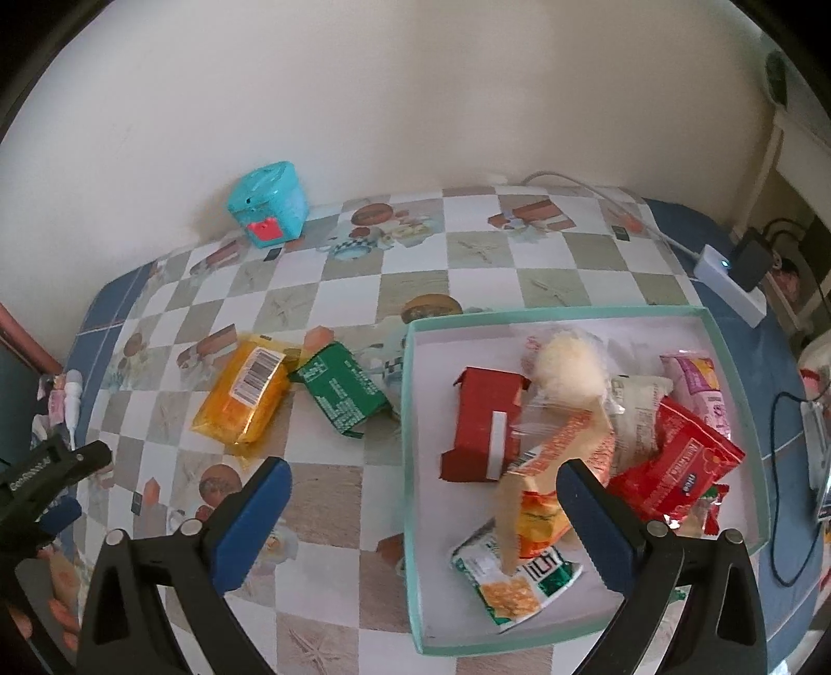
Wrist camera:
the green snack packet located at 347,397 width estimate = 41 mm
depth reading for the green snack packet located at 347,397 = 220 mm
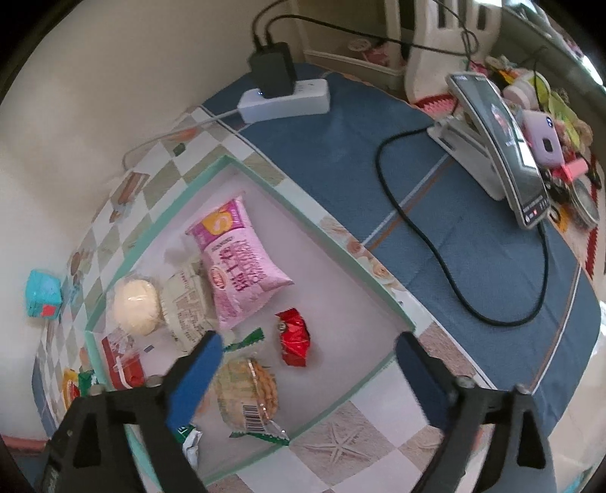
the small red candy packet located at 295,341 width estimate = 20 mm
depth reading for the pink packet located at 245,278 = 156 mm
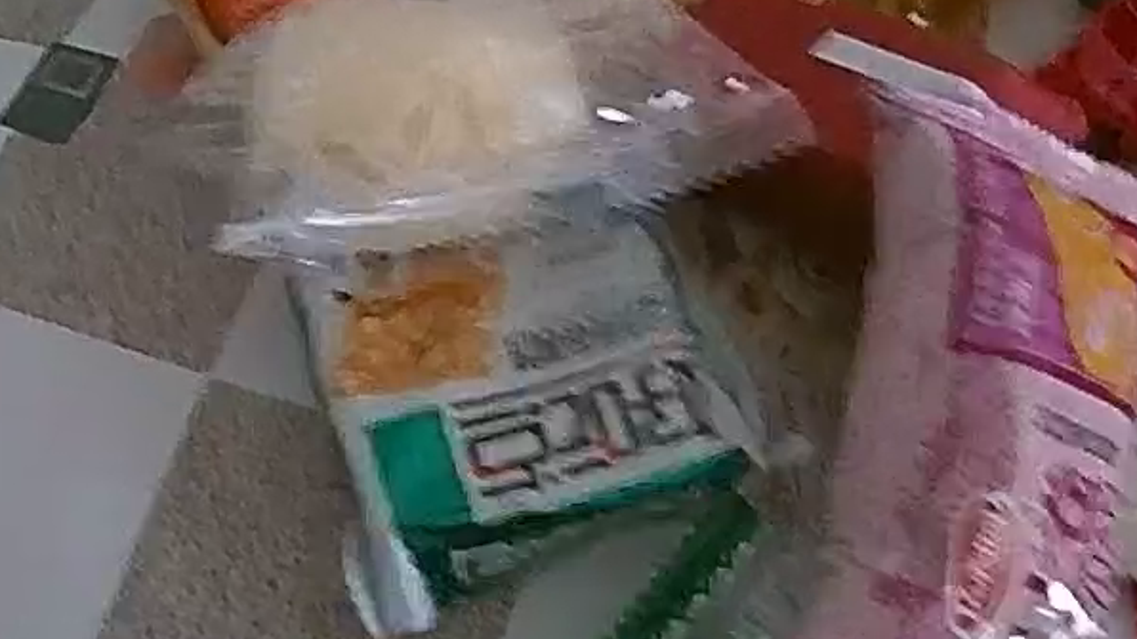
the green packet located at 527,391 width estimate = 65 mm
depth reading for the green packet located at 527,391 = 182 mm
